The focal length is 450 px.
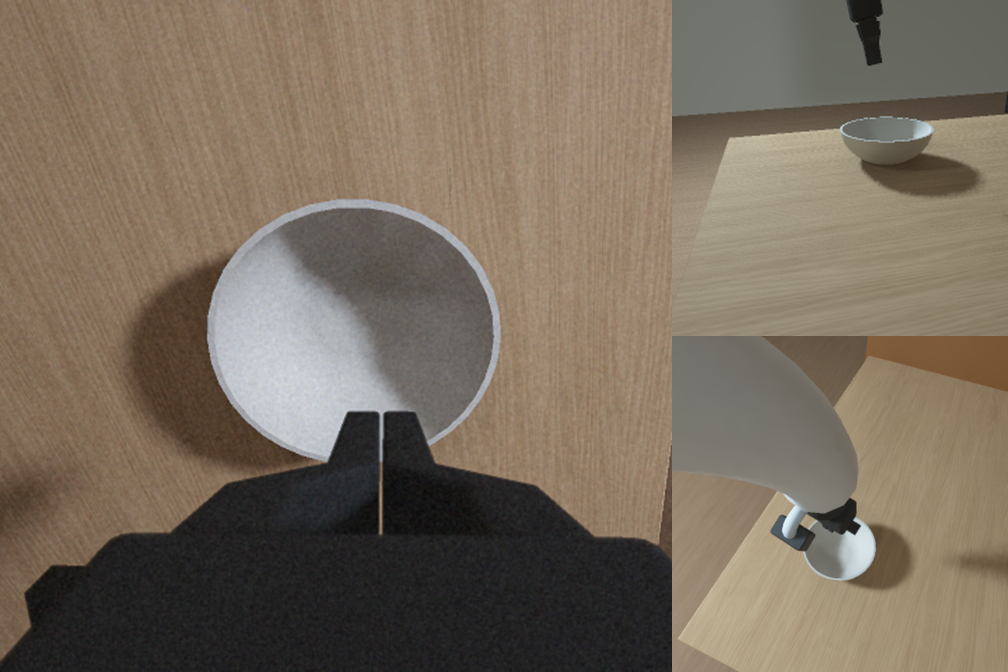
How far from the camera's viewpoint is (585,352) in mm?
236

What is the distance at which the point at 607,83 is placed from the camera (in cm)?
18.3

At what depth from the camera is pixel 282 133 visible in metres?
0.201

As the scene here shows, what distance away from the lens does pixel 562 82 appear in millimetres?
184

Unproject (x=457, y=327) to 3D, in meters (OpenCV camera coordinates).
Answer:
(0.061, -0.004, 0.216)

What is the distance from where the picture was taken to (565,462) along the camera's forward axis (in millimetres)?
269

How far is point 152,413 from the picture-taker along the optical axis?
0.882 ft

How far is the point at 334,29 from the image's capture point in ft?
0.602

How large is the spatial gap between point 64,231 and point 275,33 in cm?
13.4

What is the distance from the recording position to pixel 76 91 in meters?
0.201

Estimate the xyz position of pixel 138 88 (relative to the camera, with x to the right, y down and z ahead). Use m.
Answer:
(-0.081, -0.105, 0.198)

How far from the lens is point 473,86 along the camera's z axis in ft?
0.616

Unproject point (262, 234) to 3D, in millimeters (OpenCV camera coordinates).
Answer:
(-27, -39, 177)
